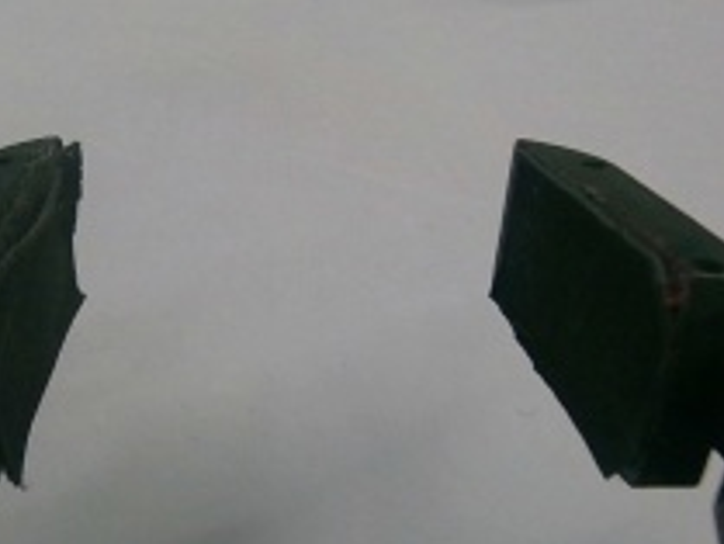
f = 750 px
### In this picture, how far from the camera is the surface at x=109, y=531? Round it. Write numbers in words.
twelve centimetres

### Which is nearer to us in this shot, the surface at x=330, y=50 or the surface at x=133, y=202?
the surface at x=133, y=202

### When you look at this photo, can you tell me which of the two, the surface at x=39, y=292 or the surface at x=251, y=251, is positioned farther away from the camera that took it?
the surface at x=251, y=251

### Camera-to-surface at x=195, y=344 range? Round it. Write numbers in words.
fifteen centimetres

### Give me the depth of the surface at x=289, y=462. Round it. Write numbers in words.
fourteen centimetres

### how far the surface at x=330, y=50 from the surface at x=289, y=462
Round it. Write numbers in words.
fifteen centimetres

